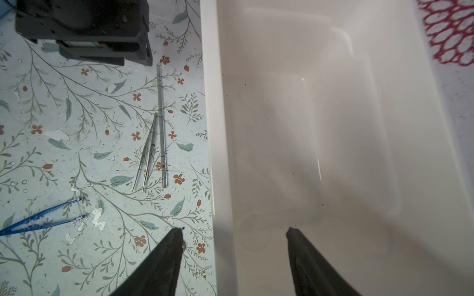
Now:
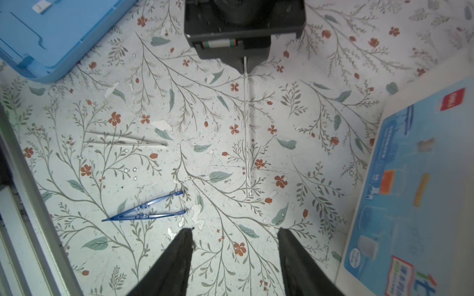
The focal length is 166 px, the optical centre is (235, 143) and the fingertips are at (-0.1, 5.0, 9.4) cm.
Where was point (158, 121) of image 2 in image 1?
[52, 131]
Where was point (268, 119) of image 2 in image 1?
[169, 125]
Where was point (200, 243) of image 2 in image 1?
[101, 243]
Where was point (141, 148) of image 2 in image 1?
[32, 160]
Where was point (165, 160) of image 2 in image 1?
[61, 170]
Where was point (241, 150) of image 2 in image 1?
[143, 154]
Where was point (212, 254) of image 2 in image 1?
[113, 250]
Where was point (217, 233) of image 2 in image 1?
[118, 231]
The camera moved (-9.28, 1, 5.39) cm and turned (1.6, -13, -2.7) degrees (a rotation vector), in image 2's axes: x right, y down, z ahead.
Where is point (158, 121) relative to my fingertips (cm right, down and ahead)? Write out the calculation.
Same point in image 1: (52, 131)
Lens distortion: small
Corrected for the turn = (52, 131) rotated by (-1.6, 13, 2.7) degrees = (120, 131)
Disparity in x = 120 − 158 = -38 px
Pixels from centre = 120 − 235 = -115 px
Depth = (focal length × move right − pixels from centre × move ahead) ÷ disparity = (166 × (-9.28) − (-115) × 5.39) ÷ (-38) = (-1540.48 − (-619.85)) ÷ (-38) = -920.63 ÷ (-38) = 24.2 cm
Right of the camera = (x − centre x) × depth ÷ focal length = (158 − 235) × 24.2 ÷ 166 = -11.2 cm
Down from the camera = (y − centre y) × depth ÷ focal length = (121 − 143) × 24.2 ÷ 166 = -3.2 cm
From the fingertips = (right, down, depth) − fingertips = (-11.2, -3.2, 24.2) − (-0.1, 5.0, 9.4) = (-11.1, -8.2, 14.8) cm
Is that point where the fingertips would close? no
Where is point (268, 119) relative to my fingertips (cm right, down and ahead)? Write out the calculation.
Same point in image 1: (169, 125)
Lens distortion: small
Corrected for the turn = (169, 125) rotated by (-1.6, 13, 2.7) degrees = (210, 129)
Disparity in x = 210 − 268 = -58 px
Pixels from centre = 210 − 235 = -25 px
Depth = (focal length × move right − pixels from centre × move ahead) ÷ disparity = (166 × (-9.28) − (-25) × 5.39) ÷ (-58) = (-1540.48 − (-134.75)) ÷ (-58) = -1405.73 ÷ (-58) = 24.2 cm
Right of the camera = (x − centre x) × depth ÷ focal length = (268 − 235) × 24.2 ÷ 166 = 4.8 cm
Down from the camera = (y − centre y) × depth ÷ focal length = (119 − 143) × 24.2 ÷ 166 = -3.5 cm
From the fingertips = (right, down, depth) − fingertips = (4.8, -3.5, 24.2) − (-0.1, 5.0, 9.4) = (4.9, -8.5, 14.8) cm
Is that point where the fingertips would close? no
